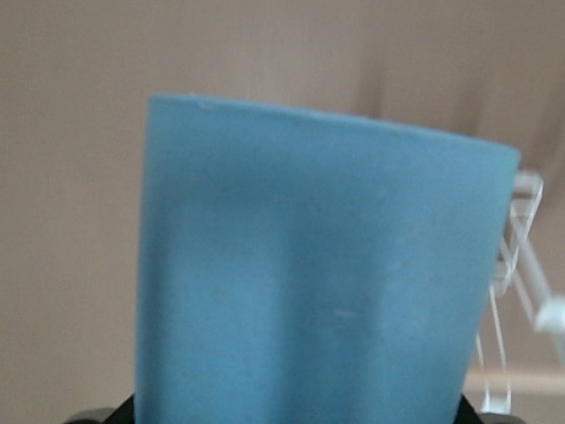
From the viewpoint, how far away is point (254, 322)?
130mm

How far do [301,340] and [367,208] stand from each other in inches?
1.55

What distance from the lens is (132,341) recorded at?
0.681m

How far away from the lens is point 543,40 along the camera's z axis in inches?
14.79

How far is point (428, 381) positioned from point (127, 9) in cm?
35.9

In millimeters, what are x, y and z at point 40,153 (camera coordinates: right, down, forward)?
(-215, -52, 477)

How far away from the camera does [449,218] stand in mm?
117

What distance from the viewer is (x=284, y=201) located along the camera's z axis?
118 mm

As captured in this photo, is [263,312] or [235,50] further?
[235,50]

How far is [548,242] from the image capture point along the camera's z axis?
1.604ft

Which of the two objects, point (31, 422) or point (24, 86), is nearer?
point (24, 86)

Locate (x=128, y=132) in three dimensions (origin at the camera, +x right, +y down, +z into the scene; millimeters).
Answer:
(-132, -69, 457)

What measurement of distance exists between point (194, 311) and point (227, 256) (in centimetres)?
1.9

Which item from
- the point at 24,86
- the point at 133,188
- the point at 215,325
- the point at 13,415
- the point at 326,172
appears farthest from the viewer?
the point at 13,415

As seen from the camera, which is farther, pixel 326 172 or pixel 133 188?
pixel 133 188

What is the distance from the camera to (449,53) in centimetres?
38.9

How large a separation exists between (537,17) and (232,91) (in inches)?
9.69

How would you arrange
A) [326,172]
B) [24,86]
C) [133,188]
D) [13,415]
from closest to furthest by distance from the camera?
[326,172], [24,86], [133,188], [13,415]

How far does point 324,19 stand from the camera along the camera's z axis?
38.4 centimetres

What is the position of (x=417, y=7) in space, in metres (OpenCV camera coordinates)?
(0.101, -0.154, 0.372)

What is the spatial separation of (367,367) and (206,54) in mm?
332

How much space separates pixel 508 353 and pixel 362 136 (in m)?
0.574

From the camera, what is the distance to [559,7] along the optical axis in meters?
0.360
